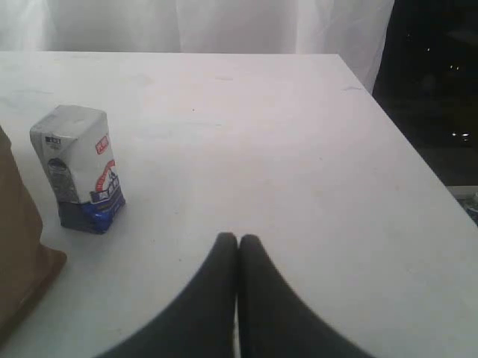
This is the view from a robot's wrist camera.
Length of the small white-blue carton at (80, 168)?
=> Around 11.5 cm, longest side.
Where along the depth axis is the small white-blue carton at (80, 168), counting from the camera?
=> Roughly 29.5 cm.
